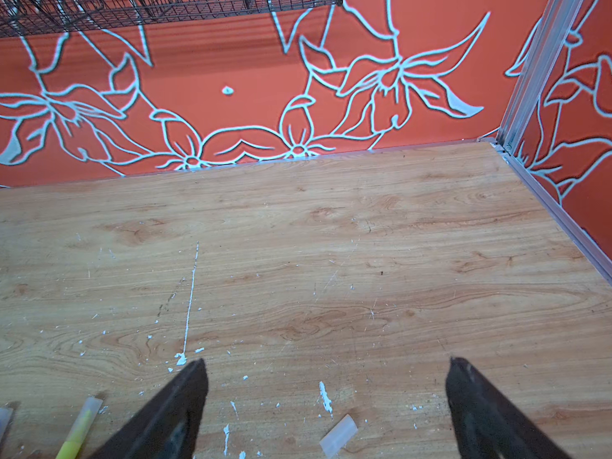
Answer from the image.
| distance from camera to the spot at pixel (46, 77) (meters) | 0.514 |
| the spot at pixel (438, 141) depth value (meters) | 0.607 |
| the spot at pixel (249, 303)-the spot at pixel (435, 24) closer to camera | spot at pixel (249, 303) |
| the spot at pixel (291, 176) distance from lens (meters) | 0.561 |
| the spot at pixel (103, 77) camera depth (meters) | 0.515 |
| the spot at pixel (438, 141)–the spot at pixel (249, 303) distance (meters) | 0.519 |
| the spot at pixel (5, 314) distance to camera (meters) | 0.428 |
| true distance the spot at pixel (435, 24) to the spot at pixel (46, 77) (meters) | 0.684 |
